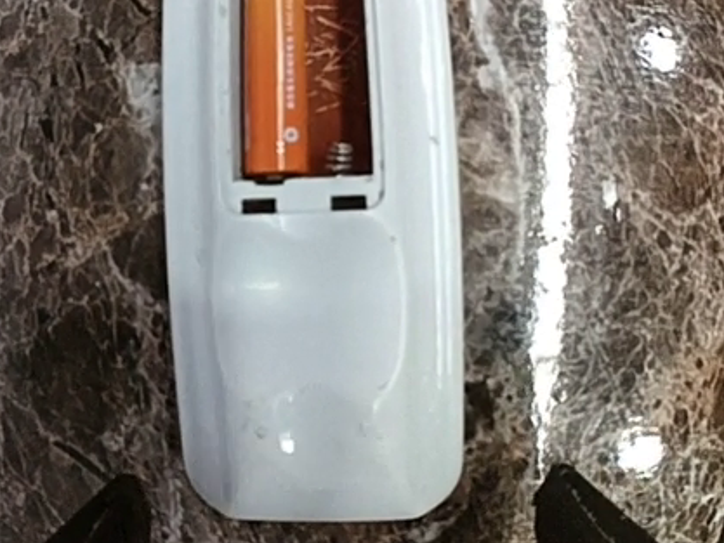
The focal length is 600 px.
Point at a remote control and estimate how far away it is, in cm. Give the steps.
Location: (311, 327)
Edges: (164, 167), (455, 155)
Size in pixels = √((455 - 164)² + (167 - 155)²) = 291 px
Physical size ≈ 4.7 cm
Distance from the camera = focal length × physical size / size in pixels = 600 × 4.7 / 291 = 9.7 cm
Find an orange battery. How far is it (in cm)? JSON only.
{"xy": [278, 49], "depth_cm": 9.2}
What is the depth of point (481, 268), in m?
0.107
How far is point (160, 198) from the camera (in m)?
0.111
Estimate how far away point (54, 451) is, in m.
0.111
